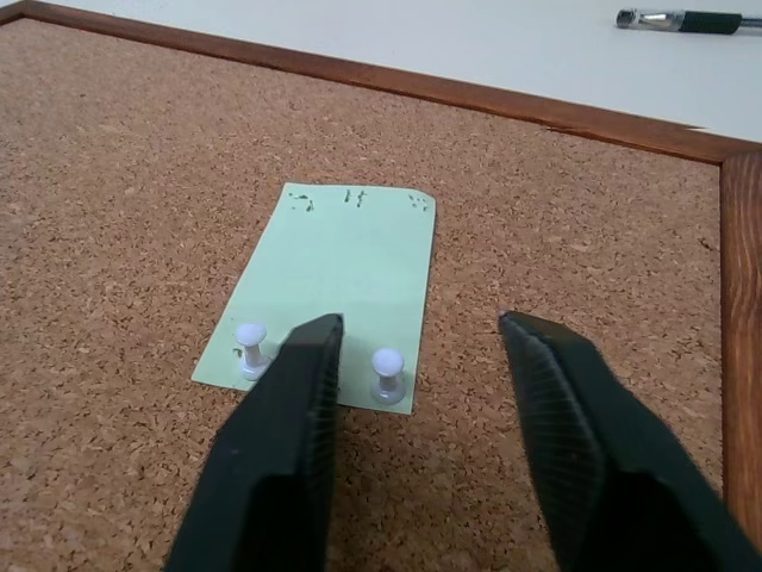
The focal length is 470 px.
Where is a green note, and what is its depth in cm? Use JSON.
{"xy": [337, 292], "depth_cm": 12.3}
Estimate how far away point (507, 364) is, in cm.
10.8
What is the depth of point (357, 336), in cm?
11.3
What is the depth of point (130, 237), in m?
0.138
